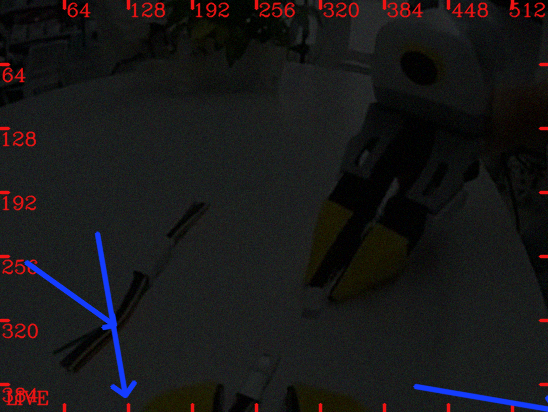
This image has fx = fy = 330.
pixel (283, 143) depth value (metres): 0.395
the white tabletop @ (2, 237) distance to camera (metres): 0.184
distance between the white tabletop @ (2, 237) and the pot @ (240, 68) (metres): 0.615
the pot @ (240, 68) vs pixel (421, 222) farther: pot @ (240, 68)
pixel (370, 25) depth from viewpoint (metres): 4.536
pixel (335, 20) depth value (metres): 4.763
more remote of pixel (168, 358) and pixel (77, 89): pixel (77, 89)
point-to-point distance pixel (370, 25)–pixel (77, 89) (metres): 5.043
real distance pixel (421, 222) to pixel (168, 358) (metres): 0.144
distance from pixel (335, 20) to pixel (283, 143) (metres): 5.426
